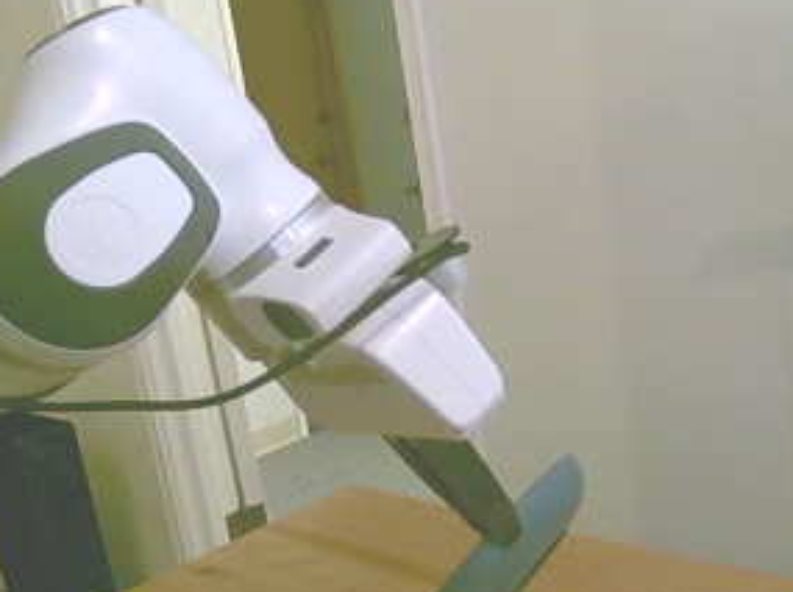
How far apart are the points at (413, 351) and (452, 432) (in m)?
0.104
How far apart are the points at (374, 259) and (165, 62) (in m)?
0.135
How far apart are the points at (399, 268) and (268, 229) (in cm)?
6.7
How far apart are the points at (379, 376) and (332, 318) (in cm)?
4.8
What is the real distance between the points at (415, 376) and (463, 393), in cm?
2.5
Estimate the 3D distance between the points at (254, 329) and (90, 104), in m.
0.128
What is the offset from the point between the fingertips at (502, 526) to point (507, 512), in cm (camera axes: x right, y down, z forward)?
0.3, -0.9, -0.8
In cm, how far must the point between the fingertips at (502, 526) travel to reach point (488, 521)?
1.8
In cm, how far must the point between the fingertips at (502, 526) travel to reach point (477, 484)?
3.8
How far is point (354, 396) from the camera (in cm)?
58.8
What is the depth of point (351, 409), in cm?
60.9
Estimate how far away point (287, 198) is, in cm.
54.2
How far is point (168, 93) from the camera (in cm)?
51.2
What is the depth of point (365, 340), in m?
0.504
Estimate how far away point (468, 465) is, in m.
0.613
